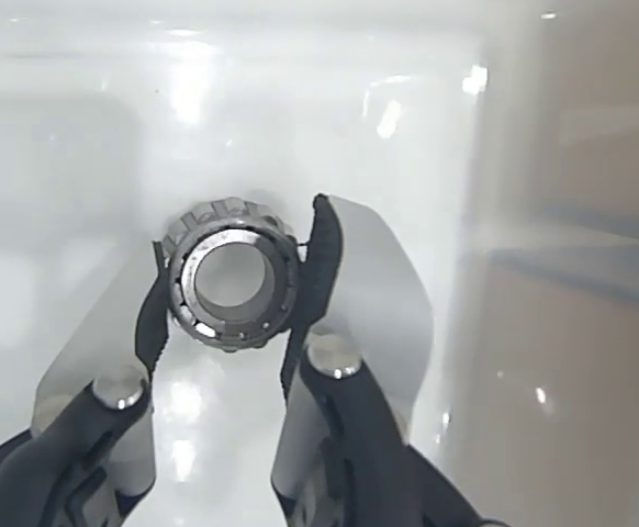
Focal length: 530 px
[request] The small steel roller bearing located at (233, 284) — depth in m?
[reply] 0.126 meters
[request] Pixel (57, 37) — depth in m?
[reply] 0.116 meters
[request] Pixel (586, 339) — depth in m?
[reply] 0.134 meters
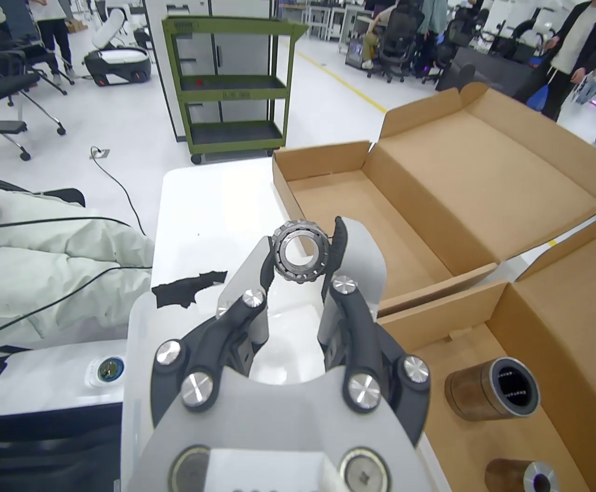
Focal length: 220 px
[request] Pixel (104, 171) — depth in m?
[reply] 1.384 meters
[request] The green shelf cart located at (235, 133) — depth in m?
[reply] 1.524 meters
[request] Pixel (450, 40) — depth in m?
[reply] 2.786 meters
